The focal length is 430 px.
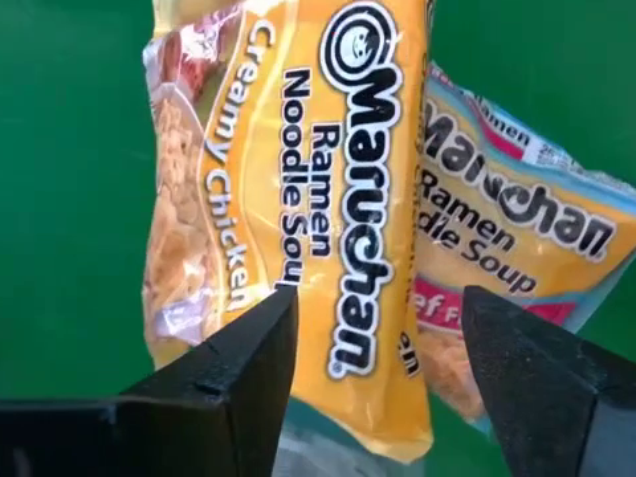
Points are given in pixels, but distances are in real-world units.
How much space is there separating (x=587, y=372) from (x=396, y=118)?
2.80 inches

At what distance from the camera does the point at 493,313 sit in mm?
86

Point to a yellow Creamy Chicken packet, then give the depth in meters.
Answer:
[286, 199], 0.125 meters

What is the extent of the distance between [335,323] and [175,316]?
0.06 meters

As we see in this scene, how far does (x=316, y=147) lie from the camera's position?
12.0 centimetres

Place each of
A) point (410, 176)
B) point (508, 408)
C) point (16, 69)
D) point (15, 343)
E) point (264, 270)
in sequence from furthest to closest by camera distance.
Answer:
1. point (15, 343)
2. point (16, 69)
3. point (264, 270)
4. point (410, 176)
5. point (508, 408)

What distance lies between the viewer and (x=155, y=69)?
0.15 meters

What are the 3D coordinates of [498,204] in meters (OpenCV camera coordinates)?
(0.056, -0.011, 0.131)

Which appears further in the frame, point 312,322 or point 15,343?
point 15,343

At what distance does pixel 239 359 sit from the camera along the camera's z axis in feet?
0.23

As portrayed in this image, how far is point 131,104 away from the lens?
194 millimetres

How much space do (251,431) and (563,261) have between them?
108 mm

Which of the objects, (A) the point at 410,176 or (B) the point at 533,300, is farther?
(B) the point at 533,300

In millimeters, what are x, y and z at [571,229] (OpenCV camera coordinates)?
(79, -3, 128)

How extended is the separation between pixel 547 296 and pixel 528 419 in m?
0.07

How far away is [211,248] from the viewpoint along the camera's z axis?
0.465 feet

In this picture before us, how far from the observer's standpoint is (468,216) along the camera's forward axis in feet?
0.43

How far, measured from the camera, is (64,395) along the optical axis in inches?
11.46
